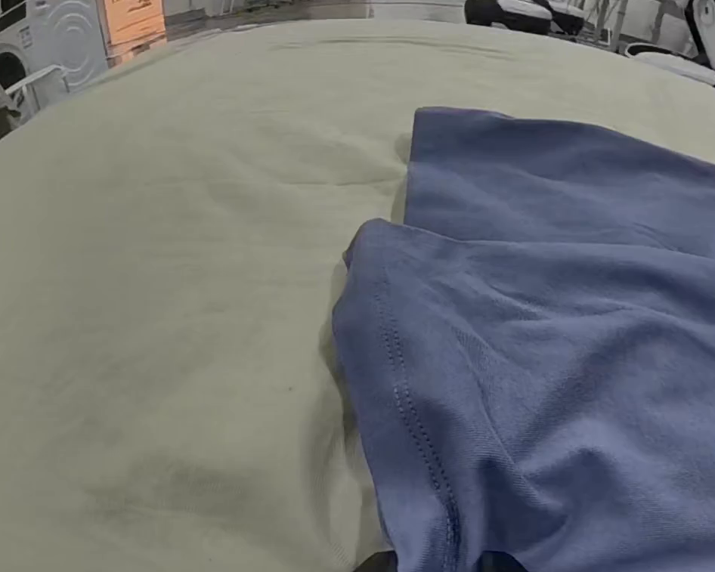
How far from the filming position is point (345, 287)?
0.180m

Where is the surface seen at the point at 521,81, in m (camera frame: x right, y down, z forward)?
(0.165, -0.232, 0.419)

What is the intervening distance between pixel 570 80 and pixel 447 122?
0.309m

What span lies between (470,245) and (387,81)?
264 millimetres

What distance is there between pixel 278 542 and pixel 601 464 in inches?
4.25

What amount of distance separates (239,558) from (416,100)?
0.352m

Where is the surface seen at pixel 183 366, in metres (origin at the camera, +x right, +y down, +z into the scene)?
(-0.063, 0.026, 0.147)

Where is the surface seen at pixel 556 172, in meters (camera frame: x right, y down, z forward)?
(0.127, -0.080, 0.261)

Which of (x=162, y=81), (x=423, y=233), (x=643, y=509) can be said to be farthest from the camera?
(x=162, y=81)

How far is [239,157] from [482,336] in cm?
20.2

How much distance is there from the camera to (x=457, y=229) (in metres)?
0.223

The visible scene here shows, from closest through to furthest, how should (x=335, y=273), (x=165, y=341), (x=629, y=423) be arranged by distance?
(x=629, y=423)
(x=165, y=341)
(x=335, y=273)

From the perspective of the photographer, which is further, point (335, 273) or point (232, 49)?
point (232, 49)

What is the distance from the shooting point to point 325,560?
96mm

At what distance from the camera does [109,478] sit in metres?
0.115

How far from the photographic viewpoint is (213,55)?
2.030 ft

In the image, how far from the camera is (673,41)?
3172mm

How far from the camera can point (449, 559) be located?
0.338 feet

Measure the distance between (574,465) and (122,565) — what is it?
14.8cm

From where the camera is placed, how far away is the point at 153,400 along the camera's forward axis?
0.449 feet

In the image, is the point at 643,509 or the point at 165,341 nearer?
the point at 643,509

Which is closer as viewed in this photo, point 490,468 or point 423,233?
point 490,468

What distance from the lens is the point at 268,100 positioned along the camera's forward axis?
1.228 ft
